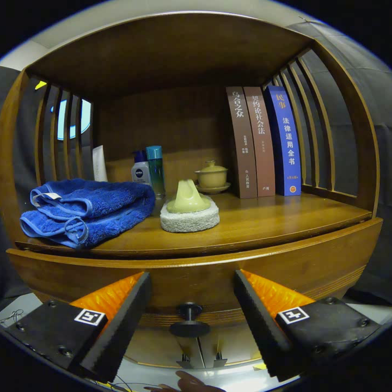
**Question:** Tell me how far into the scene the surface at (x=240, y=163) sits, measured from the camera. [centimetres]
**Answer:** 32.8 cm

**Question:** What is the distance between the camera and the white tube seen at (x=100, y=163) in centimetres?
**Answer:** 40.1 cm

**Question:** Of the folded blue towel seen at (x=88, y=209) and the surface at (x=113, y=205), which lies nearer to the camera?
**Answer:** the folded blue towel seen at (x=88, y=209)

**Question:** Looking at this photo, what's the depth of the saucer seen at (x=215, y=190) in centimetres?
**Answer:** 40.3 cm

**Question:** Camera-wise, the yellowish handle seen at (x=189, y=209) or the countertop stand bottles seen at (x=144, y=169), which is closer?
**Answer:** the yellowish handle

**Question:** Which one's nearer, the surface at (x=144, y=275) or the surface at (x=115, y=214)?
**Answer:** the surface at (x=144, y=275)

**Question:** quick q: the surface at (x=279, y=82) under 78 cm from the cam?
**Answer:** yes

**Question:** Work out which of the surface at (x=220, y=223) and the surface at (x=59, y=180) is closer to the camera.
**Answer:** the surface at (x=220, y=223)

